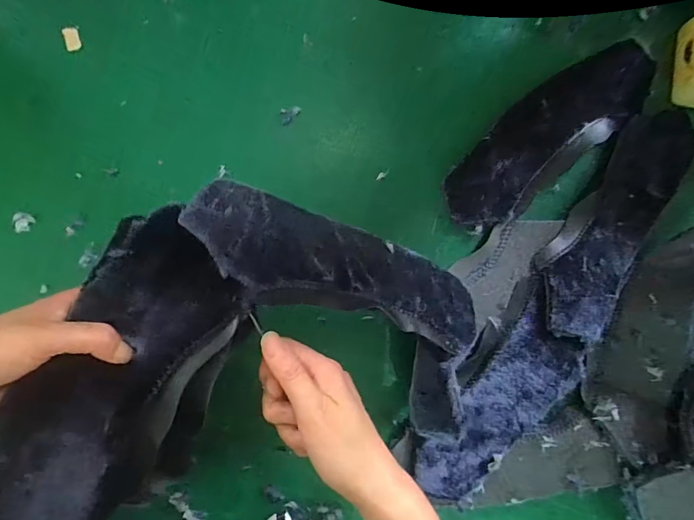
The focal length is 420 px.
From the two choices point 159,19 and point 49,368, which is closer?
point 49,368

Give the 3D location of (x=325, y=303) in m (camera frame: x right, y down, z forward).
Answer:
(-0.017, 0.034, 0.332)

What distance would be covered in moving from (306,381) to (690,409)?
17.19 inches

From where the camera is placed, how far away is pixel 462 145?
1.569ft

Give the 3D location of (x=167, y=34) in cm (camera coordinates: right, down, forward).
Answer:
(-19.4, -24.3, 45.5)

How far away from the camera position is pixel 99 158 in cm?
44.7

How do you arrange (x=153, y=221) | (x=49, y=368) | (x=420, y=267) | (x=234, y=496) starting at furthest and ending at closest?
(x=234, y=496) → (x=420, y=267) → (x=153, y=221) → (x=49, y=368)

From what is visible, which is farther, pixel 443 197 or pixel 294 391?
pixel 443 197

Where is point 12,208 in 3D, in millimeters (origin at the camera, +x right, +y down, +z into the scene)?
(-347, -53, 438)

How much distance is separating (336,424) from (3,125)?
1.515 feet

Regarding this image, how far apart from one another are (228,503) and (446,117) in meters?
0.495

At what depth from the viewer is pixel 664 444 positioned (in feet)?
1.550

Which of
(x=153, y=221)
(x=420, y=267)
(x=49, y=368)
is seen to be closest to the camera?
(x=49, y=368)

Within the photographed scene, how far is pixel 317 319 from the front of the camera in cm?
47.1

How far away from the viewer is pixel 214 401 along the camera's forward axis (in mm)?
462

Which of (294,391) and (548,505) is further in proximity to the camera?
(548,505)

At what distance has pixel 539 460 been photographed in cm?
47.4

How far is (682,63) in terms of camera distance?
49.6 centimetres

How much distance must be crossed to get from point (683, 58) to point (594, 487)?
0.505 metres

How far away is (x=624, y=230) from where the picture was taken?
0.491 m

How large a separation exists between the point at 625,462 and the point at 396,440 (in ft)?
0.844

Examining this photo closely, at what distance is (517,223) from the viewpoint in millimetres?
485

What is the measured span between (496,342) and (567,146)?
23.5 centimetres
